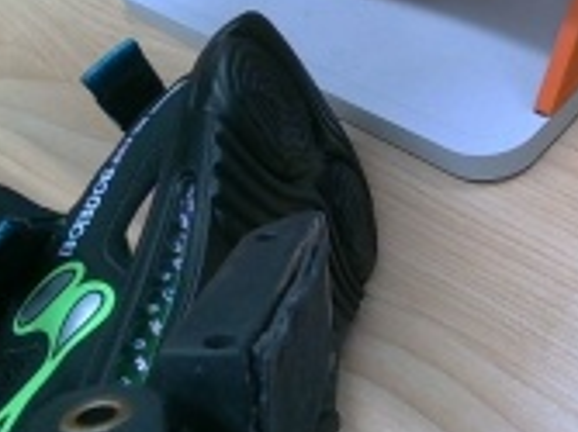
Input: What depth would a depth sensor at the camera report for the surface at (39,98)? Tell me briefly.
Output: 365 mm.
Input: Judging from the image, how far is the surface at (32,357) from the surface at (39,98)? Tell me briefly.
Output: They're about 200 mm apart.
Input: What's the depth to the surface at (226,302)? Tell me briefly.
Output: Looks like 81 mm.
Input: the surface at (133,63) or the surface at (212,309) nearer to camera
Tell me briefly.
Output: Should be the surface at (212,309).
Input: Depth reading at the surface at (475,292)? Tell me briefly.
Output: 234 mm.
